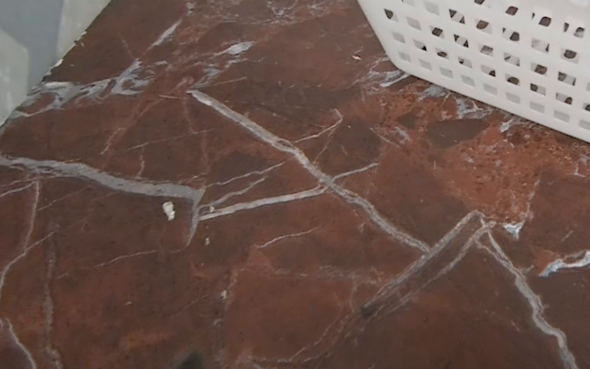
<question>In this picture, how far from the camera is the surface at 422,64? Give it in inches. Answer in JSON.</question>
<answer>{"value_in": 8.5}</answer>
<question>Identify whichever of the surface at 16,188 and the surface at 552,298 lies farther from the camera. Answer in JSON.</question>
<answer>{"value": "surface at 16,188"}</answer>
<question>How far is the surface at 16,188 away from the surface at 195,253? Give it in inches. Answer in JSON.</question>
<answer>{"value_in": 3.5}</answer>
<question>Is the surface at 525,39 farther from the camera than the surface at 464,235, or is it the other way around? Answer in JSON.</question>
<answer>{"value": "surface at 464,235"}</answer>
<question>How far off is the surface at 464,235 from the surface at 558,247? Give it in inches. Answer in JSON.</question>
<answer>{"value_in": 1.4}</answer>
